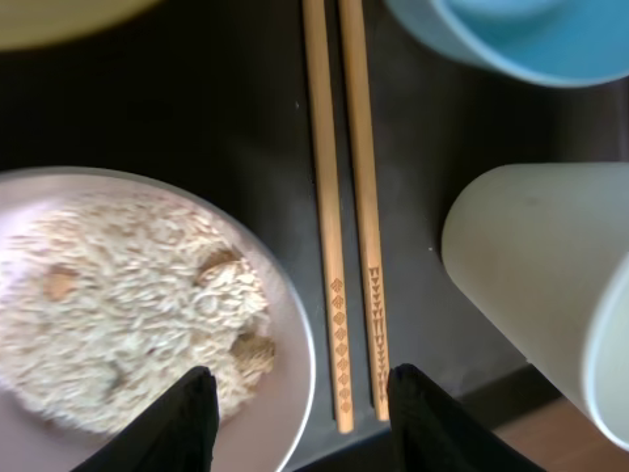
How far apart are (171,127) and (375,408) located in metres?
0.143

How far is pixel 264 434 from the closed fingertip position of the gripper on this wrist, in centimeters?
6.5

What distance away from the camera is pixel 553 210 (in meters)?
0.117

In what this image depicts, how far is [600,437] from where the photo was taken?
23.6cm

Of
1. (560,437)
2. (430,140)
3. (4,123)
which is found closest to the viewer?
(4,123)

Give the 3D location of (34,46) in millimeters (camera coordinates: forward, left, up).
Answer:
(122, 83, 56)

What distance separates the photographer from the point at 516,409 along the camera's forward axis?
0.214 metres

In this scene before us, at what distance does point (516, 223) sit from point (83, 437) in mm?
164

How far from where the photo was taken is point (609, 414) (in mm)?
103

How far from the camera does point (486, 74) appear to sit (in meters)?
0.161

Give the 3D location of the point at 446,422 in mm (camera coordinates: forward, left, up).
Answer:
(67, -21, -29)

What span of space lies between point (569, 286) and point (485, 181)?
7.0 cm

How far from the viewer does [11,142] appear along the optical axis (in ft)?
0.416

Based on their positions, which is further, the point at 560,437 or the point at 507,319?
the point at 560,437

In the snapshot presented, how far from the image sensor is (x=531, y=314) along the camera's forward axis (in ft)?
0.377

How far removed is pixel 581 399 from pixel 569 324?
18 mm

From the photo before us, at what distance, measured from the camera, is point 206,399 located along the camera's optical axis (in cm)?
8.9

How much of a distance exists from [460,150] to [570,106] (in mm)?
51

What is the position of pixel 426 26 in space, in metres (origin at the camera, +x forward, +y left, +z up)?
(0.141, -0.037, 0.069)

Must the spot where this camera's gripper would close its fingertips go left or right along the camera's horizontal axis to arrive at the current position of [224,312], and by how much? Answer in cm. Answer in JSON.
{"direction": "left", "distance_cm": 2.8}

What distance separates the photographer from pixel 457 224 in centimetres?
16.4

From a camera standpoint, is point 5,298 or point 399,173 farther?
point 399,173

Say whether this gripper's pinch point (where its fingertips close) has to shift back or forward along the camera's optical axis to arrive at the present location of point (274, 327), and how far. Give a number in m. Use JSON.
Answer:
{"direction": "forward", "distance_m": 0.060}

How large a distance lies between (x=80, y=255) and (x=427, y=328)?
140 mm

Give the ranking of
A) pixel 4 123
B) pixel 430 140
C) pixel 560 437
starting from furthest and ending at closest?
1. pixel 560 437
2. pixel 430 140
3. pixel 4 123

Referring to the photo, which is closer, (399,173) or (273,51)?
(273,51)

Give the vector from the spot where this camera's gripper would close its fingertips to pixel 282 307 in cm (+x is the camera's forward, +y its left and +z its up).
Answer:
(5.7, 0.7, 0.8)
